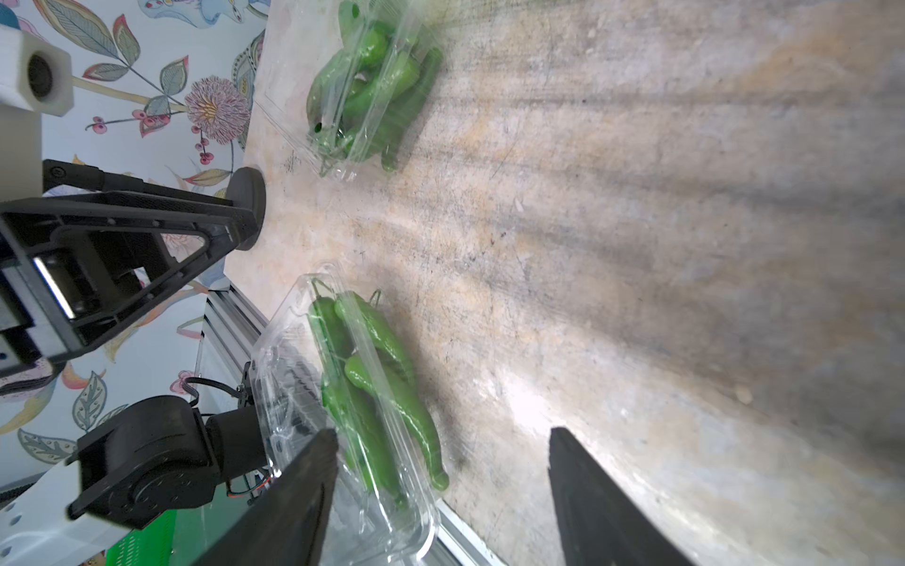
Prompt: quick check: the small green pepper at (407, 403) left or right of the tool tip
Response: left

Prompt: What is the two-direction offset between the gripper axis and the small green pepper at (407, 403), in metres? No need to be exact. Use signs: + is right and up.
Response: [-0.02, -0.07]

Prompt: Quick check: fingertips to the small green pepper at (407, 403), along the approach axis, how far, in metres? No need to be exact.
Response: 0.08

